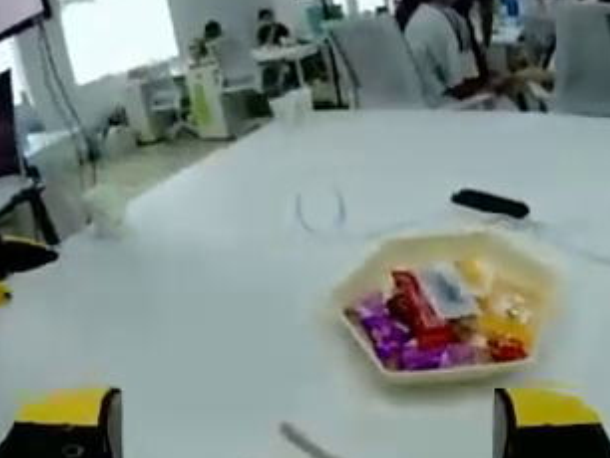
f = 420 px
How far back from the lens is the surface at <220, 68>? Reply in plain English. The surface at <220, 68> has a depth from the camera of 372.0 cm.
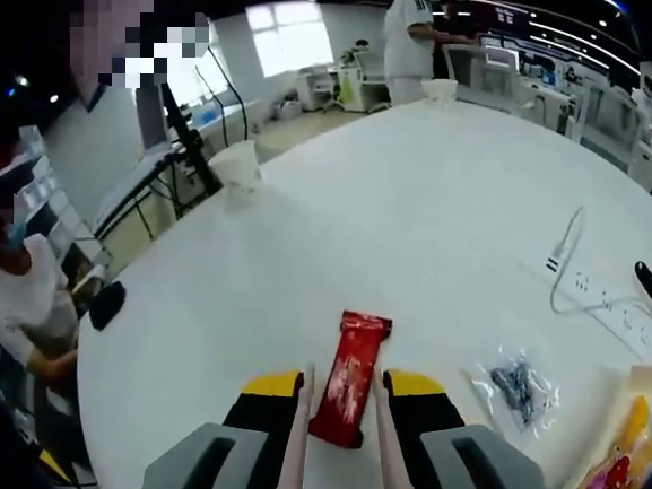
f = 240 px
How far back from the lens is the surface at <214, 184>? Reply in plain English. The surface at <214, 184> has a depth from the camera of 65.4 cm.
